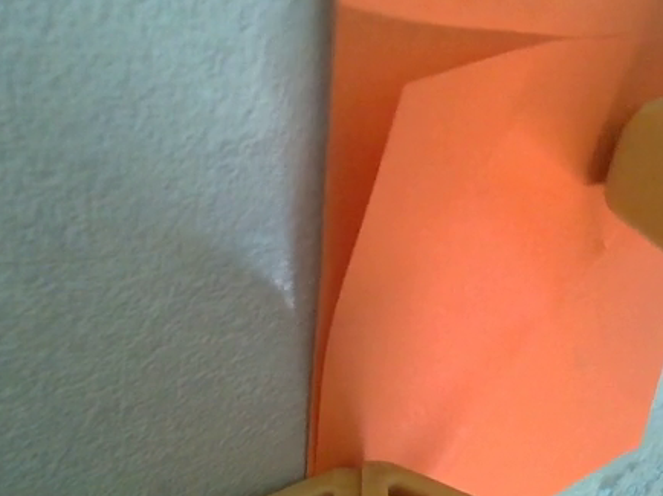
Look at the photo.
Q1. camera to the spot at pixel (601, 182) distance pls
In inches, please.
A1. 3.8 inches

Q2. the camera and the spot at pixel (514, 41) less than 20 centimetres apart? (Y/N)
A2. Y

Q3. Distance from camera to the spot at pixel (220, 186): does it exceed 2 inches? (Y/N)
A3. Y

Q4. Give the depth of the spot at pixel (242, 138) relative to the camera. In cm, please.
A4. 6.2 centimetres

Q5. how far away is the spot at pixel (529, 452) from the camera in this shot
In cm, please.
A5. 11.7 centimetres

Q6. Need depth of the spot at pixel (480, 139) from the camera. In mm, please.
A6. 78 millimetres

